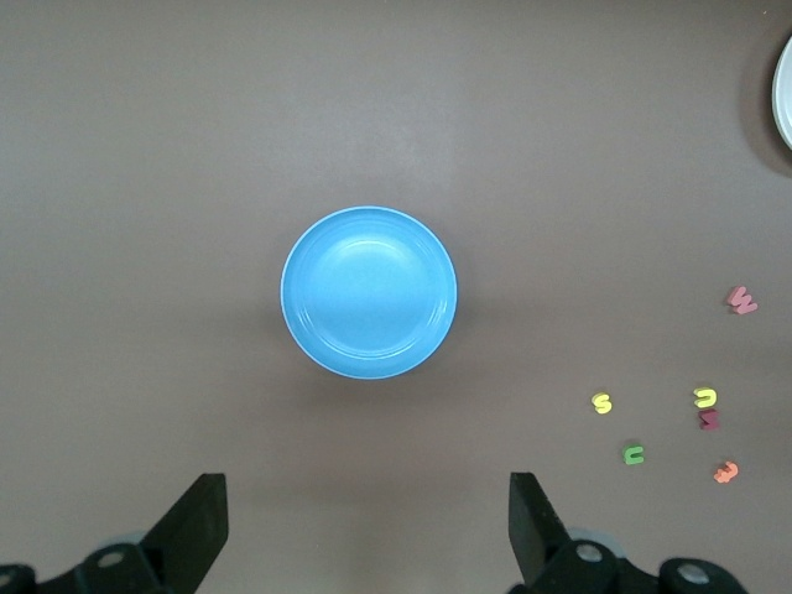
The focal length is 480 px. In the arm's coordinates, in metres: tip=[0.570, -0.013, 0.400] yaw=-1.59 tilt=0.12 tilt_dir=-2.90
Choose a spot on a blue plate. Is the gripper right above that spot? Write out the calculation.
Blue plate: pixel (370, 292)
Going straight down, the gripper lands at: (379, 284)
Error right in the image ≈ -0.011 m
Error up in the image ≈ -0.009 m
Image right, in the arm's axes = (cos(yaw), sin(yaw)) = (cos(-1.59), sin(-1.59)) = (-0.019, -1.000)
Image up, in the arm's axes = (-sin(yaw), cos(yaw)) = (1.000, -0.019)
Move = error right × image right + error up × image up = -0.011 × (-0.019, -1.000) + (-0.009) × (1.000, -0.019) = (-0.009, 0.011) m
Goal = tip + move = (0.570, -0.013) + (-0.009, 0.011) = (0.561, -0.002) m
Length of the move = √((-0.009)² + 0.011²) = 0.014 m
Lined up (within 0.02 m)? 0.014 < 0.02, so yes
